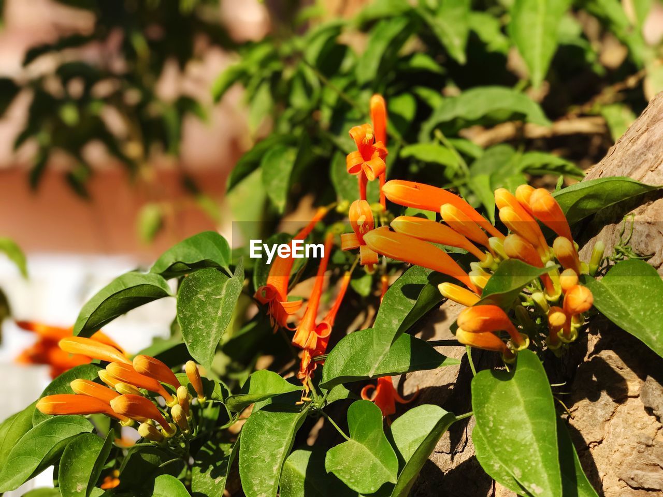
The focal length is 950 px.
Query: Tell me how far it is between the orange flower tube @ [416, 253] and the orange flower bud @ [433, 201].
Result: 2.6 centimeters
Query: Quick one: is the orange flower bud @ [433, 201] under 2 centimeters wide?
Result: yep
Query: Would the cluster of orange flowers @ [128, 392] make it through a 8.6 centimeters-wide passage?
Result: yep
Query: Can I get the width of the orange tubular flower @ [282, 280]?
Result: 1.7 centimeters
